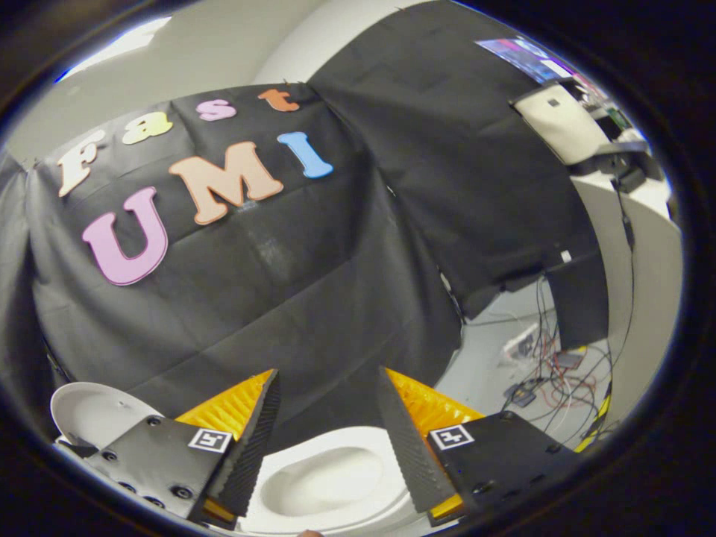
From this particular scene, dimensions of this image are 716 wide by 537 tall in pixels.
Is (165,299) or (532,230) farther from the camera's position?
(532,230)

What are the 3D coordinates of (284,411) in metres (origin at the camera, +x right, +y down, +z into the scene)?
(-0.211, 0.496, 0.595)

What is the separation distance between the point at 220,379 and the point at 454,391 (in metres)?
0.753

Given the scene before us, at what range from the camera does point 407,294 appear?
37.94 inches

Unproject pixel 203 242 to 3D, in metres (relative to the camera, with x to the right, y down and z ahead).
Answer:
(-0.455, -0.096, 0.622)

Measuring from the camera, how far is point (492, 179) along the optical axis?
2.820 ft

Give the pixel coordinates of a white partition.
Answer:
(651, 298)

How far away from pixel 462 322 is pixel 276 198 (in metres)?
1.064

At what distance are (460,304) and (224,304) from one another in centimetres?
104.4

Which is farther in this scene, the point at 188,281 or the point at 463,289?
the point at 463,289

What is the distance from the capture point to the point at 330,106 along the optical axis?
111.0 centimetres

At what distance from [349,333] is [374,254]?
0.359 meters

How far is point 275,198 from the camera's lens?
78.1cm

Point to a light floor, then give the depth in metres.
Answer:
[483,350], 0.815 metres

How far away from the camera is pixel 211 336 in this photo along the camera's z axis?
1.874 ft

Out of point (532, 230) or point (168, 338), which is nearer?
point (168, 338)

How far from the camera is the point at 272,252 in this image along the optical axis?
0.735 meters

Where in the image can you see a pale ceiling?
[200, 52]

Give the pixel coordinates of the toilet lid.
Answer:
[98,412]

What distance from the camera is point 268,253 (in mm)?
727

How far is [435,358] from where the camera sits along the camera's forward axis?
2.987 ft
